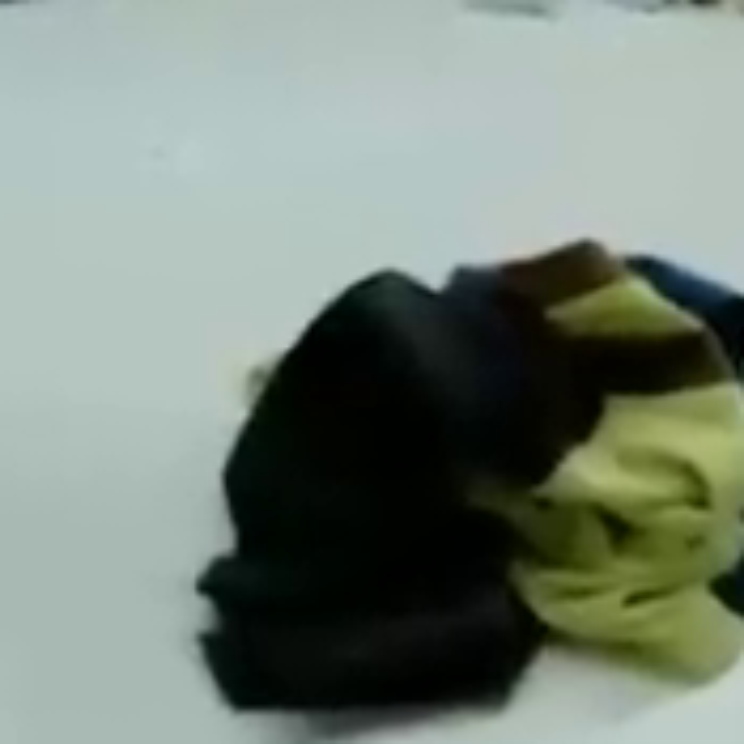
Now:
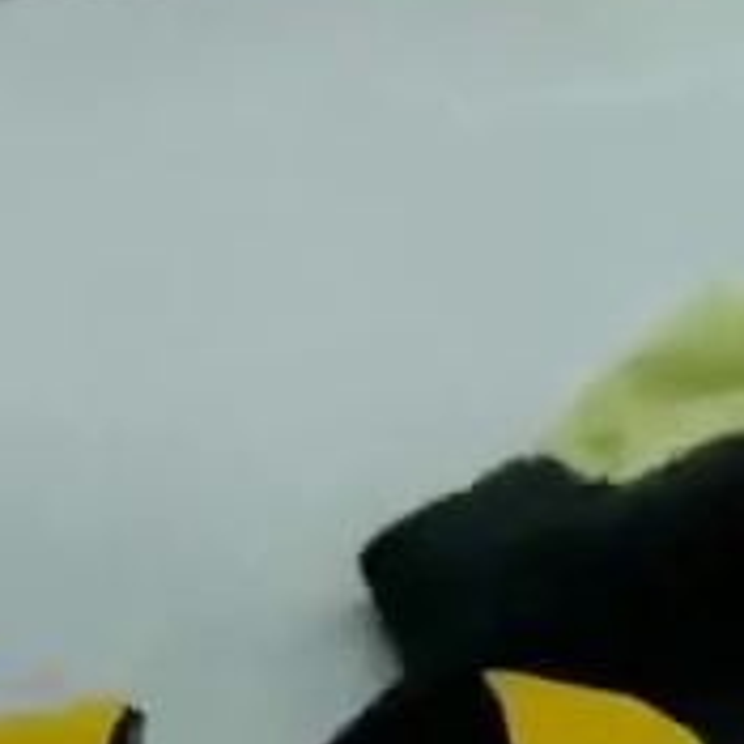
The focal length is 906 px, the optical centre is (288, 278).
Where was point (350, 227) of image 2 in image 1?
[4, 259]
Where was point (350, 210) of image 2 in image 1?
[13, 244]
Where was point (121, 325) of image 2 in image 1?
out of view
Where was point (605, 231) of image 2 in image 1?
[227, 275]
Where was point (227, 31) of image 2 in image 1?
[18, 70]
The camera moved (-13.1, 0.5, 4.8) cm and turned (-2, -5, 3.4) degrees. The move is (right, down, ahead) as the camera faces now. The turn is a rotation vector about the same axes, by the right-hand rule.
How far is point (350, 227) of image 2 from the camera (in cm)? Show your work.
Match in image 1: (4, 259)
Lens distortion: too large to triangulate
Depth by eye ≈ 39.7 cm
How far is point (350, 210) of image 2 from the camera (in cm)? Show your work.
Match in image 1: (13, 244)
Lens distortion: too large to triangulate
Depth by eye ≈ 41.0 cm
